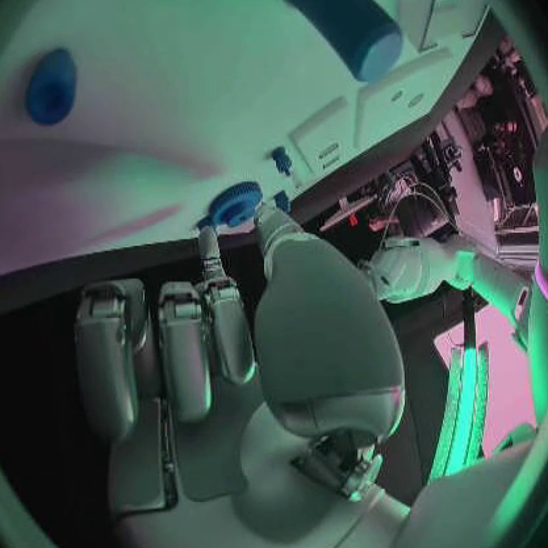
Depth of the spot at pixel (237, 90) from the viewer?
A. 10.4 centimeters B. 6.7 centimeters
B
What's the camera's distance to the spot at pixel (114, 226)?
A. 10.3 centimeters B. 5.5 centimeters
A
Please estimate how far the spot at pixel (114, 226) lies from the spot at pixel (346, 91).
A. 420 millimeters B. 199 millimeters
B
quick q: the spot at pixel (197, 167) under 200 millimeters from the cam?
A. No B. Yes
B
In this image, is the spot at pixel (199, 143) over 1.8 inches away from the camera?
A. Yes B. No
A
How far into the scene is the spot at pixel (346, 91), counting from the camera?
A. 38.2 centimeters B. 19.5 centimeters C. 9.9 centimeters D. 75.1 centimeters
C
